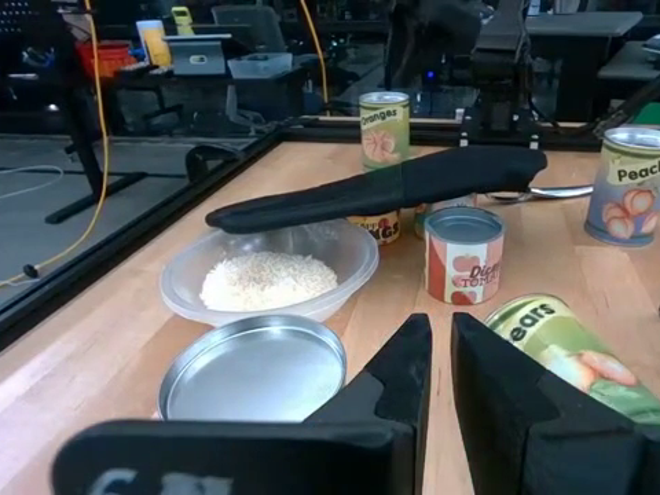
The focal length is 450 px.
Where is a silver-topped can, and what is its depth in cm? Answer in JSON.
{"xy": [641, 151], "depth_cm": 38.8}
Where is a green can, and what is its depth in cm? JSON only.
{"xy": [384, 105], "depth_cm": 48.8}
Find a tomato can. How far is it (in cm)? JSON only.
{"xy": [464, 228], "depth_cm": 34.6}
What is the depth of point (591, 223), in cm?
44.8
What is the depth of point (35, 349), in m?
0.322
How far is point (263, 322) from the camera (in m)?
0.191
